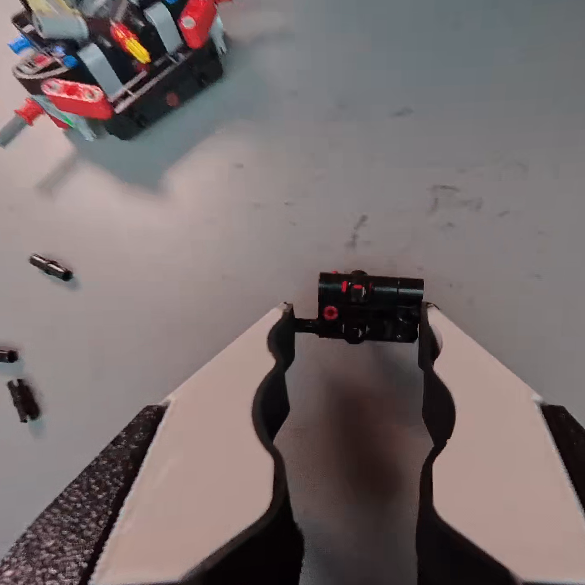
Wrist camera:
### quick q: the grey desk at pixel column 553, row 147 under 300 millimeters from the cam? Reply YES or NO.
YES

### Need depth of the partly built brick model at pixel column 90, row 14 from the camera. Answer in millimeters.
214 millimeters

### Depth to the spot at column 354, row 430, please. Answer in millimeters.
152 millimeters

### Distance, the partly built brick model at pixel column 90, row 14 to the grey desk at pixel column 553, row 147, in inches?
7.7 inches

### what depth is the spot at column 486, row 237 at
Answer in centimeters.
17.5 centimeters

